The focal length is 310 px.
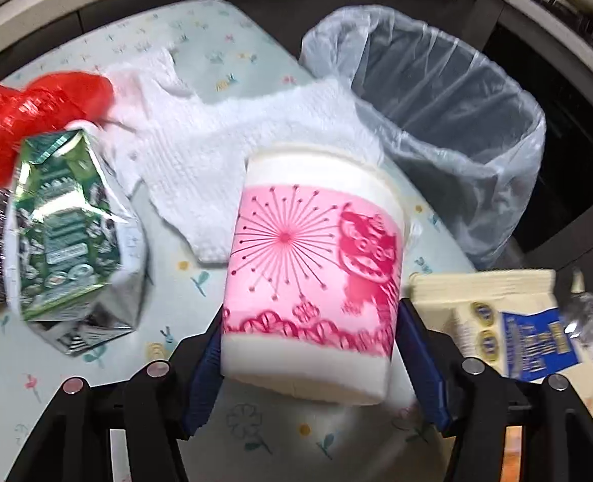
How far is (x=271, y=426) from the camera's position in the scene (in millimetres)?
121

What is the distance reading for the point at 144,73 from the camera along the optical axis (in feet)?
0.65

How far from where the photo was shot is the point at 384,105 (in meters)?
0.42

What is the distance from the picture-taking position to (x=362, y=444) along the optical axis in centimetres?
12.0

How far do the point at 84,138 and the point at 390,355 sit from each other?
181 millimetres

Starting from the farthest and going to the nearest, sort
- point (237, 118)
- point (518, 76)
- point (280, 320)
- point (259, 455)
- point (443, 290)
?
point (518, 76) → point (237, 118) → point (443, 290) → point (259, 455) → point (280, 320)

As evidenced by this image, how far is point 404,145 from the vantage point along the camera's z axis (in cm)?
20.4

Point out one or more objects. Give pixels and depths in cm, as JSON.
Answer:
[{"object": "paper cup", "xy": [312, 271], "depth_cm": 9.6}]

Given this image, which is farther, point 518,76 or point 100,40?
point 518,76

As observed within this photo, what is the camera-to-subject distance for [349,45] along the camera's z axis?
0.28m

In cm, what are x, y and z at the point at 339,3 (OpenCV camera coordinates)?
(8.1, -47.8, 49.2)

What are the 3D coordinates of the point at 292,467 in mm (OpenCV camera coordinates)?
(-3, 102, 113)

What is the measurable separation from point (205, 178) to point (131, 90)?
0.11 meters

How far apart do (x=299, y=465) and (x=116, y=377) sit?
0.09 meters

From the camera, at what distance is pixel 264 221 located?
105 mm

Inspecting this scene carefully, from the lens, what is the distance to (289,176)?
107mm

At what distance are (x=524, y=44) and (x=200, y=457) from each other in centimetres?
107.3

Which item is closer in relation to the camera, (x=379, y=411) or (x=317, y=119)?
(x=379, y=411)
